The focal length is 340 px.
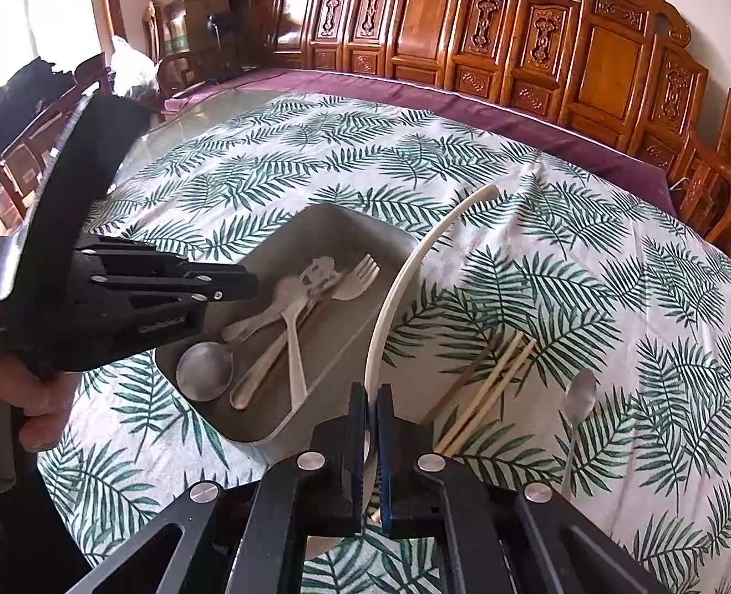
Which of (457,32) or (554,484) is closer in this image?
(554,484)

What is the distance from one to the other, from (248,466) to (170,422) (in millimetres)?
79

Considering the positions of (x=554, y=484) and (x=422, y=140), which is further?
(x=422, y=140)

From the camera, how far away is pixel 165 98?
4.237 ft

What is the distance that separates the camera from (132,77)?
3.930 feet

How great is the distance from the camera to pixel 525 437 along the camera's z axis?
22.0 centimetres

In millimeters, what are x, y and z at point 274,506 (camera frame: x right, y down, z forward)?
(-20, 45, 62)

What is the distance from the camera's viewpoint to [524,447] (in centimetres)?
21.5

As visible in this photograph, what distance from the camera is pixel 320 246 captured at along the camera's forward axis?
33.5cm

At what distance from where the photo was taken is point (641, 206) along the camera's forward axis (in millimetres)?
426

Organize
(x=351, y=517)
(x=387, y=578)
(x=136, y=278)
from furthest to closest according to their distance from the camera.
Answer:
(x=387, y=578), (x=136, y=278), (x=351, y=517)

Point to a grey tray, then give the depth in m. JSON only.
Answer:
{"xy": [273, 253], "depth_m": 0.294}

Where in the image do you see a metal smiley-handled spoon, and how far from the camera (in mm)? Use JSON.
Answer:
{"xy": [206, 369], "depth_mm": 235}

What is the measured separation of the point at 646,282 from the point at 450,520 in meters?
0.426

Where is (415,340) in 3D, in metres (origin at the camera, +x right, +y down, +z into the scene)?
(0.041, 0.036, 0.278)

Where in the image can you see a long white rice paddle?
[400,292]

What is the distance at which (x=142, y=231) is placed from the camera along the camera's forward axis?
395 mm

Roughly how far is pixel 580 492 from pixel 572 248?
0.276 metres

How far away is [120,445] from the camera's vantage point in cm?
21.3

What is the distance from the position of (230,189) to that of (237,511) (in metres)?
0.455
